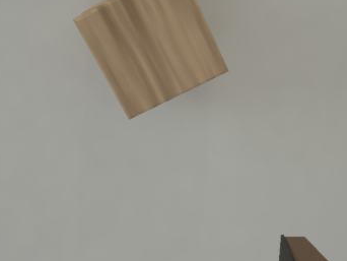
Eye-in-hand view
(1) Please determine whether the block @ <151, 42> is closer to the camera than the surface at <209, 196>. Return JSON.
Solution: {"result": true}
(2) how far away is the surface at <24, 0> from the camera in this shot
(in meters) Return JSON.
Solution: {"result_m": 0.212}
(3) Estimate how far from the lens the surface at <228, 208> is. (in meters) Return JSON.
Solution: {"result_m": 0.256}
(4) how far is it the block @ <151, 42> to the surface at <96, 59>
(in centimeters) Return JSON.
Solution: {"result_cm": 2.3}
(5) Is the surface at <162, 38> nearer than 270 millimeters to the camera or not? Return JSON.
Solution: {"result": true}
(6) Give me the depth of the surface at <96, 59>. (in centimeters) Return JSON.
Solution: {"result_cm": 17.8}
